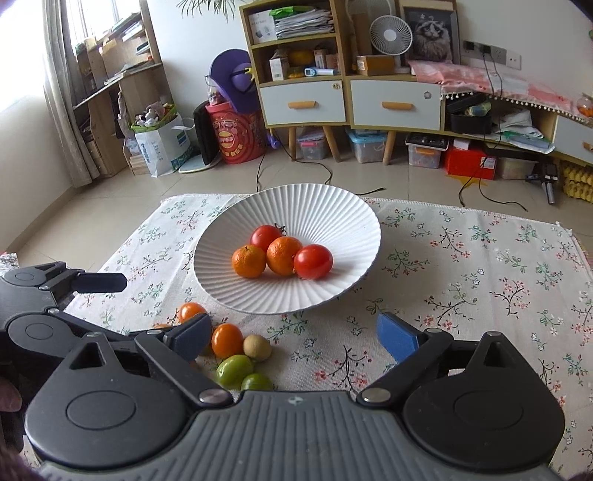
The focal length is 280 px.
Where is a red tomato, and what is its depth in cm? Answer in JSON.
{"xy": [314, 261], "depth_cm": 25.4}
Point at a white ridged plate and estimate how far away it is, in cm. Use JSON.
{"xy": [328, 216], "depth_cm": 33.8}
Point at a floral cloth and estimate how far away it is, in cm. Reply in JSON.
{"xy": [468, 273], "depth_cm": 26.6}
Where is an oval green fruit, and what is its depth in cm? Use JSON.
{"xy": [233, 369], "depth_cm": 21.2}
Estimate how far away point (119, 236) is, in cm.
111.2
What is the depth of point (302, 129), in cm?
118.8
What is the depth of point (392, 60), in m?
0.84
